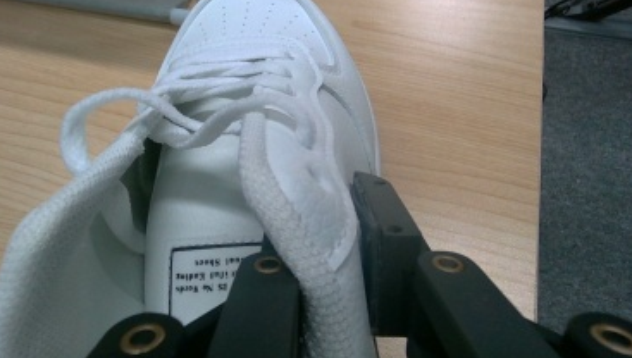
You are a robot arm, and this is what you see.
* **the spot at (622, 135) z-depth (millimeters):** 943
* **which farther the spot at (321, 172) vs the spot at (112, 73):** spot at (112, 73)
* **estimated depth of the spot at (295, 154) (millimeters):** 93
